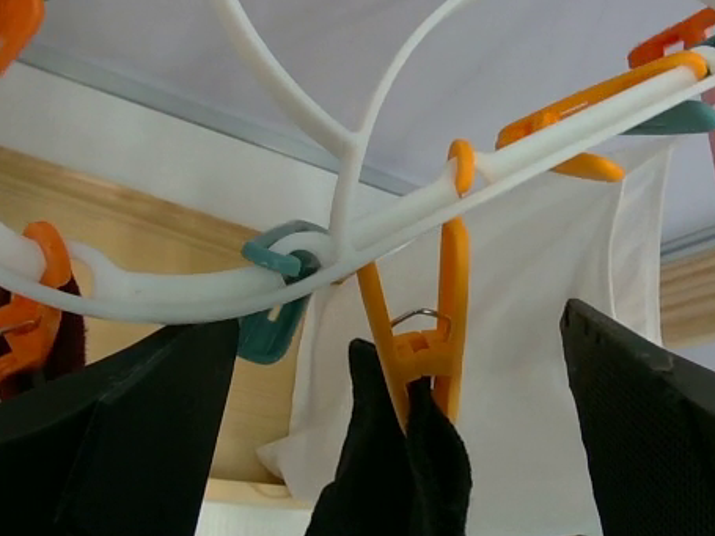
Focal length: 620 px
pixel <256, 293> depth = 0.13m
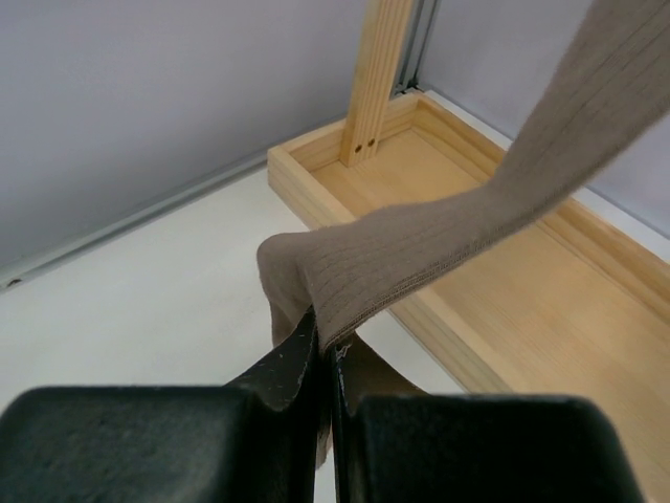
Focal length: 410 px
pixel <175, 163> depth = 0.49m
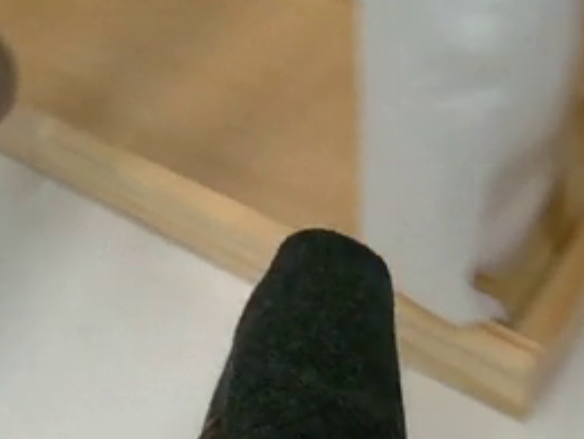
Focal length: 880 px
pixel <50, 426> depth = 0.46m
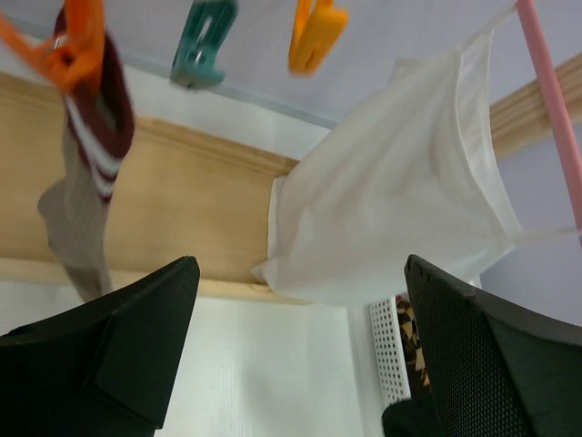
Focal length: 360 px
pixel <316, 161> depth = 0.53m
